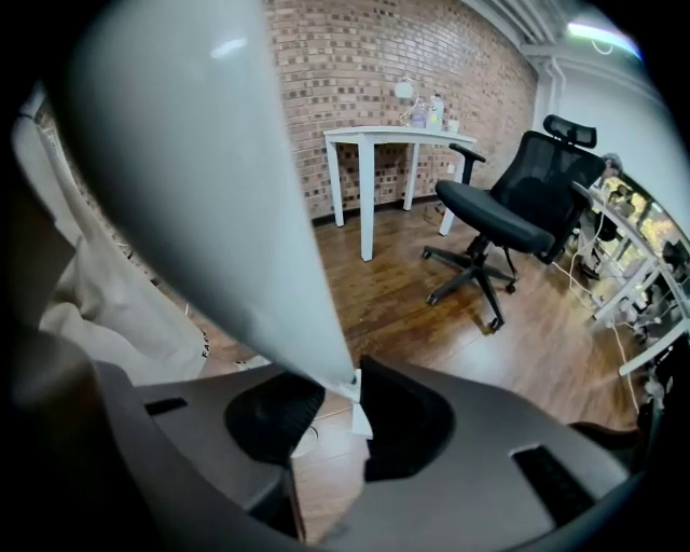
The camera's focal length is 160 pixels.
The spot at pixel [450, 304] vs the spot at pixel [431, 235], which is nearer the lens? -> the spot at pixel [450, 304]
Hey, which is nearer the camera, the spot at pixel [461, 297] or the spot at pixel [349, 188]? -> the spot at pixel [461, 297]
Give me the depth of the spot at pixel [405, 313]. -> 79.4 centimeters
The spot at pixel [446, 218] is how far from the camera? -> 112.2 centimeters
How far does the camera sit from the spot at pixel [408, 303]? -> 83.1 centimeters
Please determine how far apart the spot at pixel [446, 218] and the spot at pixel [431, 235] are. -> 18.5 centimeters
